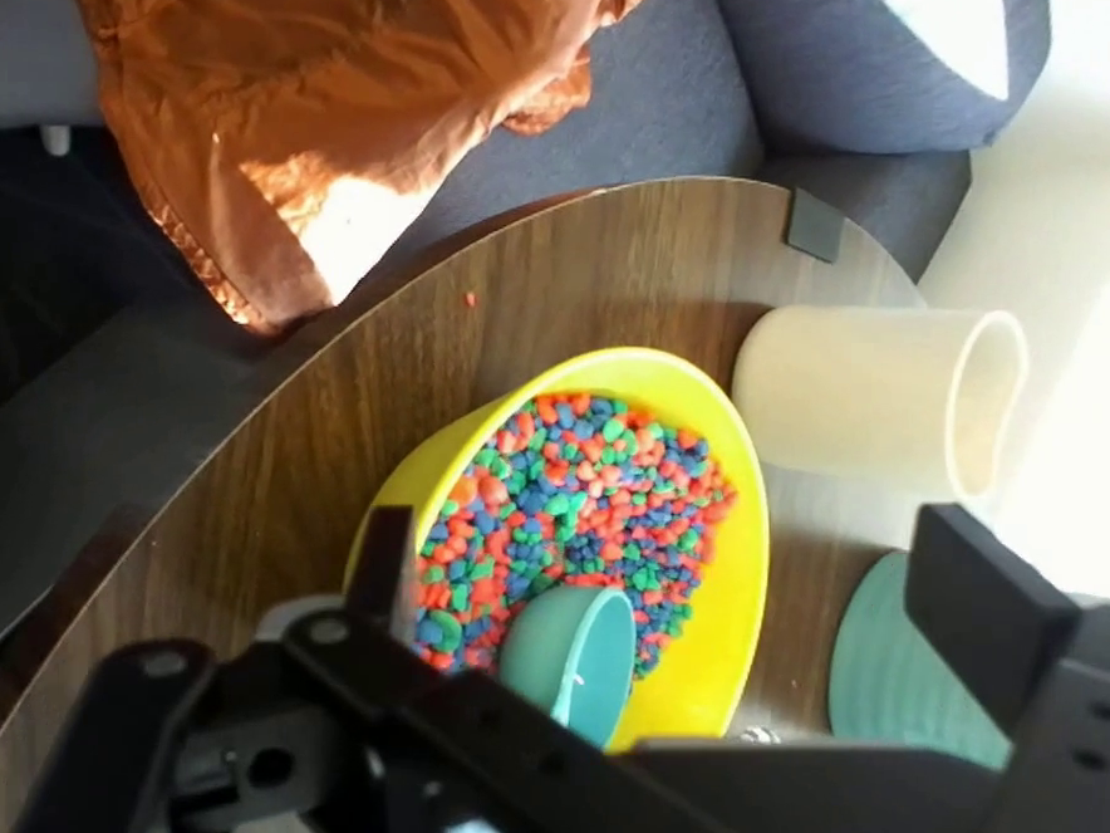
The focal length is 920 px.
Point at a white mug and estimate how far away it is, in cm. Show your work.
Location: (872, 390)
Endpoints: (876, 479), (882, 307)
Span in the image = sqrt((882 - 876)^2 + (479 - 307)^2) = 172 px
Actual span ≈ 7.5 cm
Depth = focal length * actual span / span in the image = 920 * 7.5 / 172 = 40.1 cm
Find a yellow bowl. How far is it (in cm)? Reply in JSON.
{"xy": [687, 694], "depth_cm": 36.6}
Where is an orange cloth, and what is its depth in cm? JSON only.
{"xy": [308, 78], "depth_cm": 64.5}
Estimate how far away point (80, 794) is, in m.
0.09
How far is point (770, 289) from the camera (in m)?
0.45
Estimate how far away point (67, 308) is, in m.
1.17
